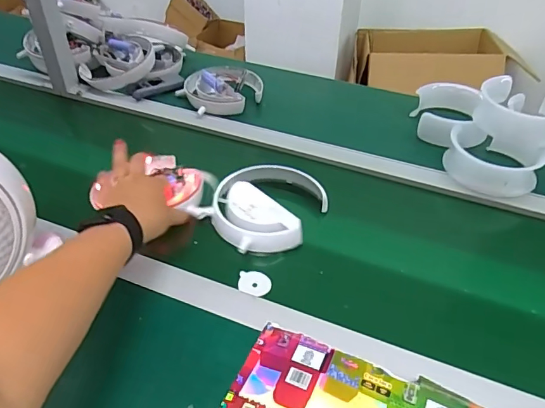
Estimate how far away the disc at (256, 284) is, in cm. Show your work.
Edge pixels: (237, 284), (272, 284)
Physical size ≈ 4.3 cm
Apparent size = 272 - 237 = 35 px
Focal length ≈ 450 px
Depth = focal length · physical size / apparent size = 450 · 4.3 / 35 = 55.3 cm
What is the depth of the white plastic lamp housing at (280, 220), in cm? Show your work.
Edge pixels: (204, 211), (327, 211)
Physical size ≈ 17.3 cm
Apparent size = 327 - 204 = 123 px
Depth = focal length · physical size / apparent size = 450 · 17.3 / 123 = 63.3 cm
